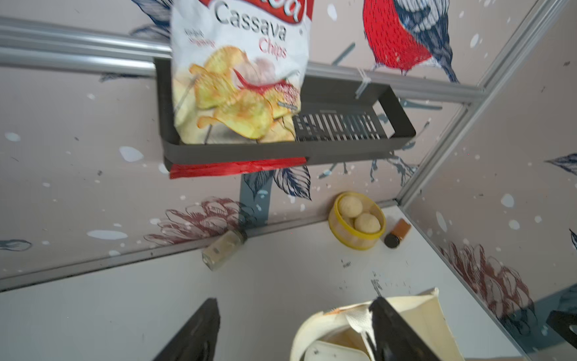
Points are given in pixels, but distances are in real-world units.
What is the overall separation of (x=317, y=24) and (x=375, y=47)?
140 mm

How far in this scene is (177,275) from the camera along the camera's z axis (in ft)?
1.64

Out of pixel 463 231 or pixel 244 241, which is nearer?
pixel 244 241

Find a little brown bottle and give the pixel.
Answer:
(398, 232)

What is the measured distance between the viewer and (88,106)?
33.1 centimetres

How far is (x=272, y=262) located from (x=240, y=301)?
4.54 inches

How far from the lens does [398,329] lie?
0.233 ft

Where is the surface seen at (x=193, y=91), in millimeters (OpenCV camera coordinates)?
(-112, -98, 266)

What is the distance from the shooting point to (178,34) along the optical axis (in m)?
0.25

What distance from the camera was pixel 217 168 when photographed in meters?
0.29

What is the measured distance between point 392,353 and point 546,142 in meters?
0.75

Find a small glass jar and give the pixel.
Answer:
(223, 249)

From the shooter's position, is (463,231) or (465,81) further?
(463,231)

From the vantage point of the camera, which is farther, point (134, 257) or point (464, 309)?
point (464, 309)

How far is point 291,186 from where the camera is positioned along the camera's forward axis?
0.62 meters

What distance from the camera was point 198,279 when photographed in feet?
1.65

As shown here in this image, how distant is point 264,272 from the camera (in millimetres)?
546

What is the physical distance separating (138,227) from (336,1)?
0.57 meters

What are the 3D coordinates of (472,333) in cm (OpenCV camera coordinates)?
(46.8, 36.4, 55.2)
